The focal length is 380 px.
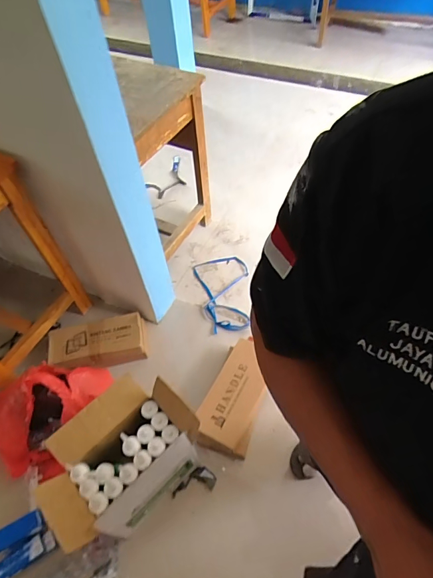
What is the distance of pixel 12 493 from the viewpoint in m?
1.24

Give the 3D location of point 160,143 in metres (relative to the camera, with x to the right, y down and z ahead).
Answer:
(-0.203, -0.524, 1.405)

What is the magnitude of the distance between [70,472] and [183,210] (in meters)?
1.40

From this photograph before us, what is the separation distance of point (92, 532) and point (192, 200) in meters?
1.61

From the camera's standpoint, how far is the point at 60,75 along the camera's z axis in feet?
2.89

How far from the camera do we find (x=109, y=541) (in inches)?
44.51

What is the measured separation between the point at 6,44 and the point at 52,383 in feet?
2.94

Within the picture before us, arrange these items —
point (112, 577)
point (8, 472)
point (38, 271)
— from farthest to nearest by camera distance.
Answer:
1. point (38, 271)
2. point (8, 472)
3. point (112, 577)

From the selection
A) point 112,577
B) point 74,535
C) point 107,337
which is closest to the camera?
point 74,535

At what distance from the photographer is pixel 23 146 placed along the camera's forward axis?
1097mm

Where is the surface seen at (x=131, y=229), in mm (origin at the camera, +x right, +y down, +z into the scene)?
(-356, -247, 1612)

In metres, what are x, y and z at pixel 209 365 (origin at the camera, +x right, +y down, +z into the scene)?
(-0.028, 0.306, 1.536)

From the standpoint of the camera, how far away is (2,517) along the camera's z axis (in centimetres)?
121.3

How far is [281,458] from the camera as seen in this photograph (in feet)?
4.22

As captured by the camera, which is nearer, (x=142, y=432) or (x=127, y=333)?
(x=142, y=432)

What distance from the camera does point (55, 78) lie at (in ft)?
2.92

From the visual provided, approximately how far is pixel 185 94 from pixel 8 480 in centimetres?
145.1

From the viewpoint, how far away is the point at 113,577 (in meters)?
1.08

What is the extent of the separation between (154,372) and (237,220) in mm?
903

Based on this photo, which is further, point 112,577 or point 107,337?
point 107,337

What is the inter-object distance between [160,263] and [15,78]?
35.41 inches

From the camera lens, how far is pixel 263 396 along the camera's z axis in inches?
52.15

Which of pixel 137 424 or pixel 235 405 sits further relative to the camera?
pixel 235 405
